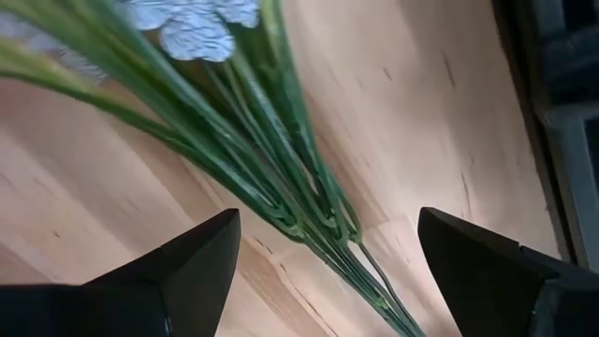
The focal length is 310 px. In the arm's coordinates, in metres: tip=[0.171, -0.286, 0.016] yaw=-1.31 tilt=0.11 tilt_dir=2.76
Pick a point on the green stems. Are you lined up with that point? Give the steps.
Green stems: at (280, 178)
Going straight down, the gripper lands at: (332, 192)
Offset right in the image: about -0.021 m
Offset up in the image: about 0.006 m
Image right, in the arm's axes = (cos(yaw), sin(yaw)) = (cos(-1.31), sin(-1.31)) = (0.258, -0.966)
Image up, in the arm's axes = (-sin(yaw), cos(yaw)) = (0.966, 0.258)
Move = offset right * image right + offset up * image up = -0.021 * (0.258, -0.966) + 0.006 * (0.966, 0.258) = (0.000, 0.022) m
Goal = tip + move = (0.171, -0.286) + (0.000, 0.022) = (0.171, -0.264) m
Distance to move = sqrt(0.000^2 + 0.022^2) = 0.022 m
Lined up (within 0.02 m)? 0.022 >= 0.02, so no
